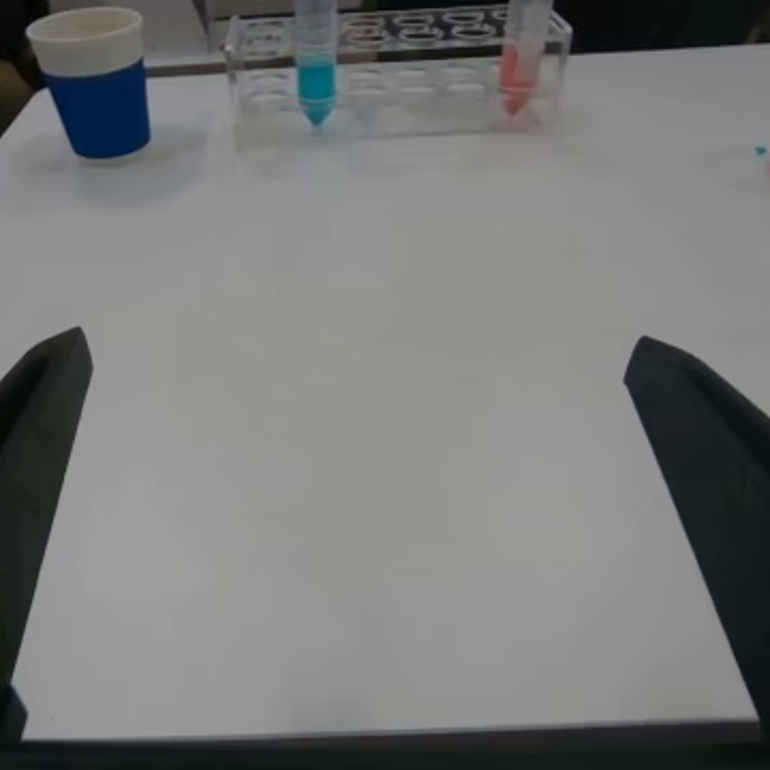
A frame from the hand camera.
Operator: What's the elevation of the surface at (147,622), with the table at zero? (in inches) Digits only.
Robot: 0.0
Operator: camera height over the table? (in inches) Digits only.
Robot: 8.7
